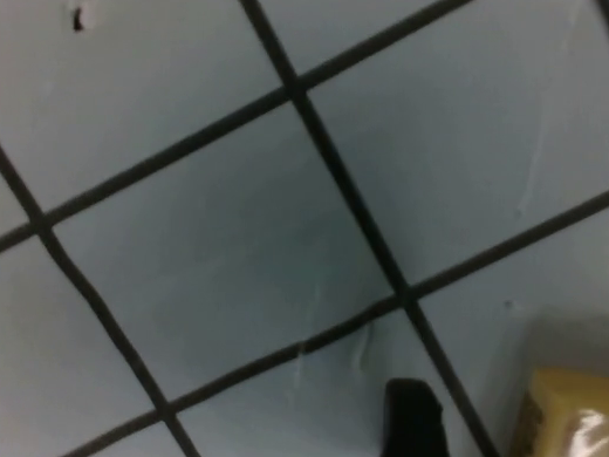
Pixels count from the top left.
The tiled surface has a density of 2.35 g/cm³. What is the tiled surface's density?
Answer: 2.35 g/cm³
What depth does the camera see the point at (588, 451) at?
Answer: 12.2 cm
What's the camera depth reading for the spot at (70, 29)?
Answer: 12.8 cm
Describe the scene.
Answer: The camera looks down at a surface of pale blue-grey tiles with dark grout lines running diagonally. A shiny yellow object is partly visible in the bottom right corner, and a dark, blurry shape that may be a gripper finger sticks up from the bottom edge. There are a few marks and scuffs on the tiles.
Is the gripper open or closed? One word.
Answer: Unclear
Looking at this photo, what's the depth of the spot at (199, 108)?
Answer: 13.0 cm
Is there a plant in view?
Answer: No, there is no plant in view.
